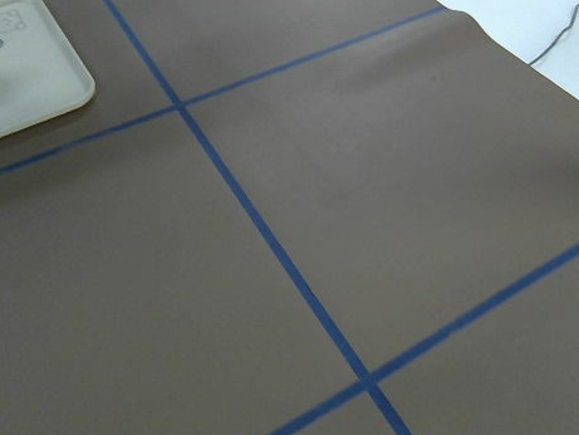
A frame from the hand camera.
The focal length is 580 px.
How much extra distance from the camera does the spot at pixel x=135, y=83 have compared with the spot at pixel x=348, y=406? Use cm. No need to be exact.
28
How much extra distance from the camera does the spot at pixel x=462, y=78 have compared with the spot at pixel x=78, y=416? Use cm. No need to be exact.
23
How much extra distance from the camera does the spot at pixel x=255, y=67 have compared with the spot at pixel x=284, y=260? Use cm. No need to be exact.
20
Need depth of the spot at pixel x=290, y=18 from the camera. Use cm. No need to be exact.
80
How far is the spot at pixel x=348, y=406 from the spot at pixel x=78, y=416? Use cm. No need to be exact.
21
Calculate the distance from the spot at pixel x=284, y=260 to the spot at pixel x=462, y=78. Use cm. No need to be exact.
34
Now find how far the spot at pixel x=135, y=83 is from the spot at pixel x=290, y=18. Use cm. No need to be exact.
23
